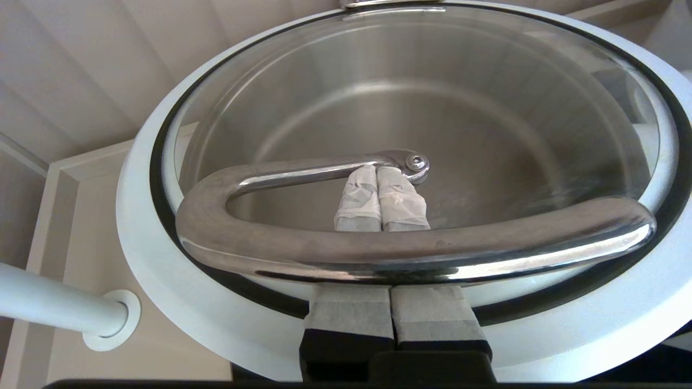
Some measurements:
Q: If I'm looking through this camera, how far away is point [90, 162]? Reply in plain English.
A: 417 mm.
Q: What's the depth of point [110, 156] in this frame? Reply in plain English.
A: Roughly 418 mm.
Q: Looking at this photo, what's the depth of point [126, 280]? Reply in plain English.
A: The depth is 355 mm.
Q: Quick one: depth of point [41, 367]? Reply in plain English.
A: Estimated at 310 mm.
